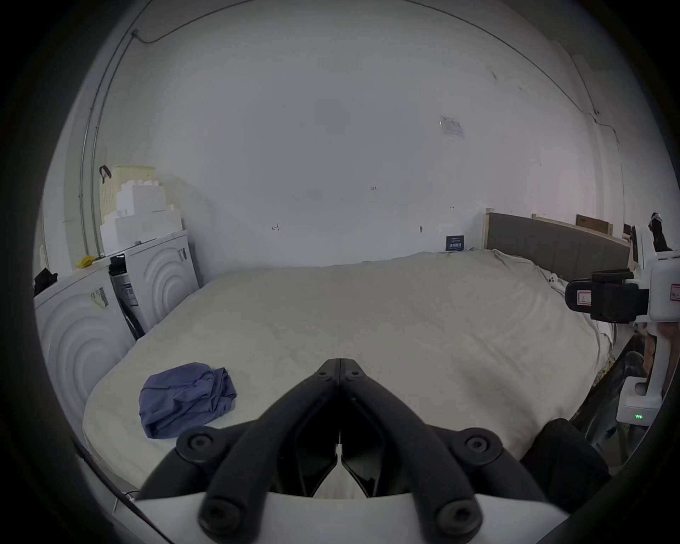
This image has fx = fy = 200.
Can you tell me which is farther away, the spot at pixel [170, 318] or the spot at pixel [384, 119]? Comparing the spot at pixel [384, 119] and the spot at pixel [170, 318], the more distant object is the spot at pixel [384, 119].
Of the two, the spot at pixel [309, 162] and the spot at pixel [226, 418], which is closest to the camera? Comparing how far the spot at pixel [309, 162] and the spot at pixel [226, 418] are from the camera, the nearer is the spot at pixel [226, 418].
How far is it from the spot at pixel [384, 119] over to the spot at pixel [385, 290]? The vector from the spot at pixel [384, 119] to the spot at pixel [385, 290] has a length of 44.3 inches.
Who's farther from the camera here, the spot at pixel [208, 397] or the spot at pixel [385, 290]? Between the spot at pixel [208, 397] and the spot at pixel [385, 290], the object deeper in the scene is the spot at pixel [385, 290].
What is the depth value of the spot at pixel [215, 120]? The spot at pixel [215, 120] has a depth from the camera of 36.3 inches.
Please determine how far apart the spot at pixel [226, 418] and the spot at pixel [170, 318] are. The real-world distance between the spot at pixel [226, 418] and the spot at pixel [170, 318] is approximately 23.6 inches.
